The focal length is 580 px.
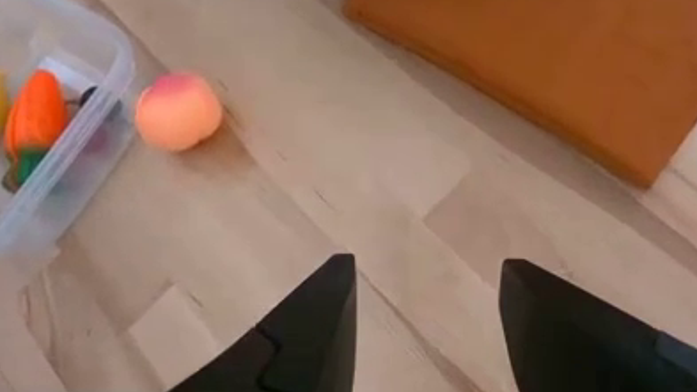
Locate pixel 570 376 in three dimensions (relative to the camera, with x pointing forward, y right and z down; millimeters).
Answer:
(78, 31, 25)

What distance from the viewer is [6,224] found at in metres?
0.337

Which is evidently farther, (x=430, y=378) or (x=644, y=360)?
(x=430, y=378)

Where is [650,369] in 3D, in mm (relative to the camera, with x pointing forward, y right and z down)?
(64, 34, 20)

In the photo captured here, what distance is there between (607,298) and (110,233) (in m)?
0.317

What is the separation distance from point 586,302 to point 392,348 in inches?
10.16

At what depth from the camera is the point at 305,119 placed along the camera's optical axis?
388 millimetres

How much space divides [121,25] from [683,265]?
0.424m

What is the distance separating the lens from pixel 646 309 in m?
0.309

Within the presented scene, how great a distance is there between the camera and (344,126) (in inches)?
14.97

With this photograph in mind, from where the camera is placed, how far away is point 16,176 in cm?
39.0

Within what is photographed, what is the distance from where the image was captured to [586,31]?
355mm

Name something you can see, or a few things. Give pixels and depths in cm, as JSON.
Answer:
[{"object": "orange carrot", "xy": [34, 114], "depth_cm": 38.6}, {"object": "peach-pink ball", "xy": [180, 112], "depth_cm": 36.2}]

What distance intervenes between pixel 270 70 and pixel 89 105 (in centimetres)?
12.1

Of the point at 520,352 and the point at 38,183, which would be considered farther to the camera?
the point at 38,183

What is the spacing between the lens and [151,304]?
37.4 centimetres

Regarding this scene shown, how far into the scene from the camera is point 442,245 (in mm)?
343

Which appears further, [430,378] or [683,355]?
[430,378]
